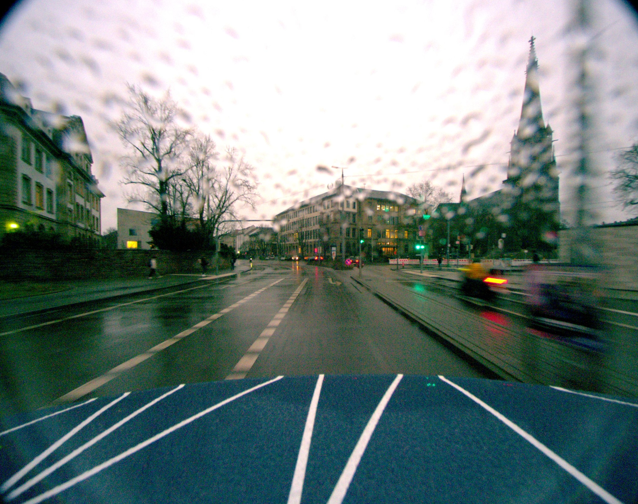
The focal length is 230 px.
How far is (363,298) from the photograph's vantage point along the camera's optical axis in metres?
9.19

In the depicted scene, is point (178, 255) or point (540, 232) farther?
point (540, 232)

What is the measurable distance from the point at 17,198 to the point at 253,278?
24.2 m

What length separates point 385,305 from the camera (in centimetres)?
735

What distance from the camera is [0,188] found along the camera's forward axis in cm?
2177

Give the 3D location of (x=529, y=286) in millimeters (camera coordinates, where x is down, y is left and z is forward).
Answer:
(409, -2488, 2690)

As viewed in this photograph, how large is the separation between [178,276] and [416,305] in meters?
21.0

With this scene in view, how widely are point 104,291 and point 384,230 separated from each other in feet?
238

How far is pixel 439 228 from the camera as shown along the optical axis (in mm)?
54301

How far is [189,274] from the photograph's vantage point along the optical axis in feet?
77.0

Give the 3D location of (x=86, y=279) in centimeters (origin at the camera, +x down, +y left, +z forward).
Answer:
(204, 1681, 1717)

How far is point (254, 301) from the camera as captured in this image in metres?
9.21

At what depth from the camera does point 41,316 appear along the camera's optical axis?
7.50m

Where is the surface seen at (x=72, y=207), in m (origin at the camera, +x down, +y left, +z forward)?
(-6.41, 35.63, 34.62)

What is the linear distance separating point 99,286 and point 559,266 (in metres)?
25.0

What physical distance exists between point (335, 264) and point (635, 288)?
23972mm

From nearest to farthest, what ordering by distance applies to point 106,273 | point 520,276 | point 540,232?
point 520,276 < point 106,273 < point 540,232

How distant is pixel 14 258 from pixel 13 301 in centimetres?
902

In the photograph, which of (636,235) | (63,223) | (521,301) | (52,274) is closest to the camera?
(521,301)

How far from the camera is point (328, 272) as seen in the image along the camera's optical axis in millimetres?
23878

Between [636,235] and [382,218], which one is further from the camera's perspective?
[382,218]

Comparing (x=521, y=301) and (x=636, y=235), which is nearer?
(x=521, y=301)

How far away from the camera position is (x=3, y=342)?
206 inches
